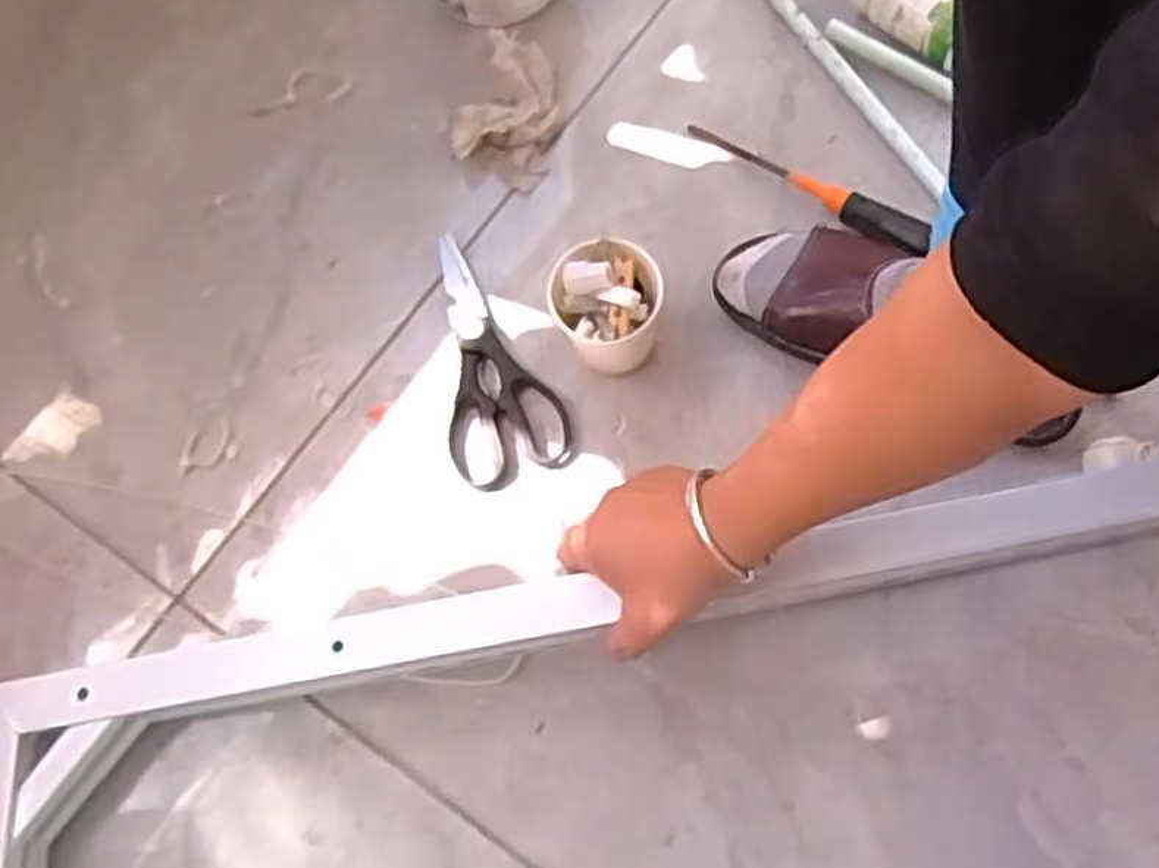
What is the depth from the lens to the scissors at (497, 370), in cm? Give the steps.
Opposite edges: (459, 246), (472, 488)
Real span across the line of sight ≈ 17.0 cm
Apparent span = √((472 - 459)² + (488 - 246)²) = 242 px
Focal length ≈ 1000 px
Depth = focal length · real span / apparent span = 1000 · 17.0 / 242 = 70.2 cm
